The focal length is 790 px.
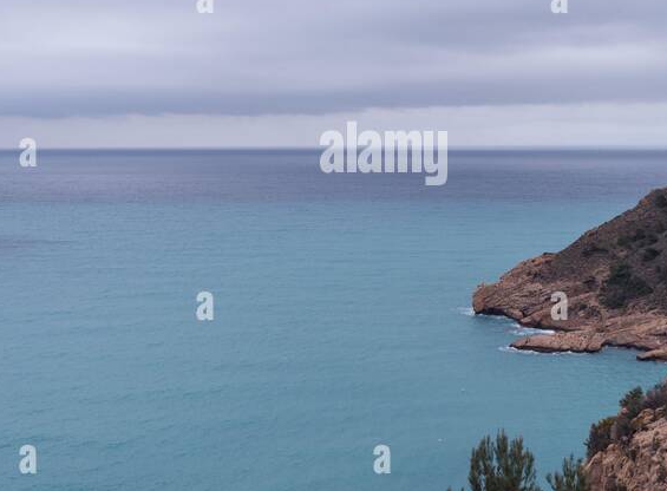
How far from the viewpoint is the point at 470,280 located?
76.3 m

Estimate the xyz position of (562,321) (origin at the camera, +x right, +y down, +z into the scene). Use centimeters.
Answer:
(1597, 524, 5396)

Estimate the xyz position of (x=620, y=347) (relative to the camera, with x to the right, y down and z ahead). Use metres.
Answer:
(17.54, 6.18, 47.23)

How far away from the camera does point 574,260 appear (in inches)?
2366

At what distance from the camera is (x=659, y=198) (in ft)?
202

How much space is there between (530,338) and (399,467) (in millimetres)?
21552

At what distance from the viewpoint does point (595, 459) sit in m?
23.7

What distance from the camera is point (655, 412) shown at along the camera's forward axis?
2325 centimetres

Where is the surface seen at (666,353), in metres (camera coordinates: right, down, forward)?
(18.65, 6.00, 43.16)

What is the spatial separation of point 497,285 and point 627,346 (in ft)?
62.7

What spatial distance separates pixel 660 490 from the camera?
1837 cm

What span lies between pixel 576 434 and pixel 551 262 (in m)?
29.2

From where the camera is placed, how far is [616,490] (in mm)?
20440

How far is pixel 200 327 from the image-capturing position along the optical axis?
200ft

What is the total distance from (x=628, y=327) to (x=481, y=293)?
59.1 feet

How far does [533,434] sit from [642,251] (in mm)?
25383

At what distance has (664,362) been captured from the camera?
4292cm
